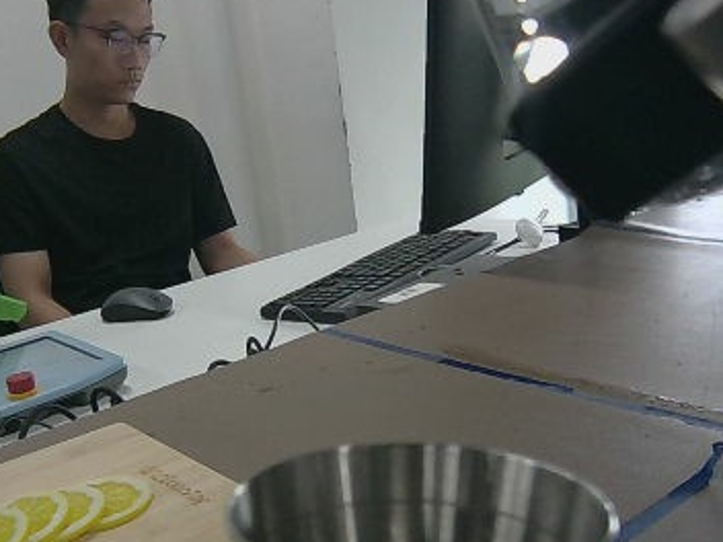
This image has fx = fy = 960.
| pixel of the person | <109, 187> |
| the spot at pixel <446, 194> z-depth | 102 centimetres |
